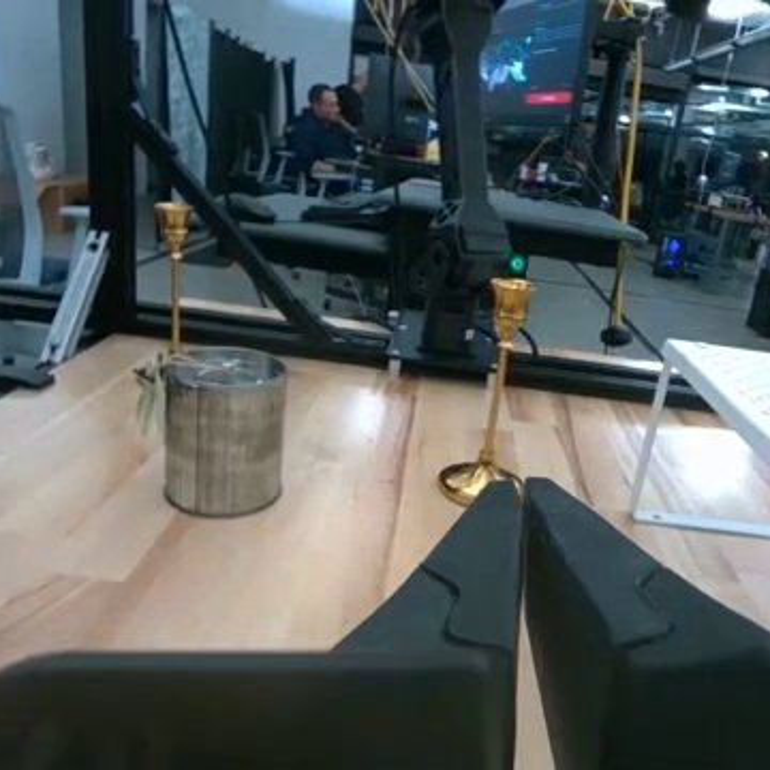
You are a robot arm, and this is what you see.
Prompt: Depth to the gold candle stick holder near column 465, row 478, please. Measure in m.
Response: 0.531

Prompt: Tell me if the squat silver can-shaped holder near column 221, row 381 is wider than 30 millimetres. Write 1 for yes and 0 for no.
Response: 1

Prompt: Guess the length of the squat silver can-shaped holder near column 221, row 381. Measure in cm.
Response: 10.7

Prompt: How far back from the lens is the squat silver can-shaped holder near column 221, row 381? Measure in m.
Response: 0.425

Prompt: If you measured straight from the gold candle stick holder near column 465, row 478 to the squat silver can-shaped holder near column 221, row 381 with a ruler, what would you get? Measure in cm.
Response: 19.7

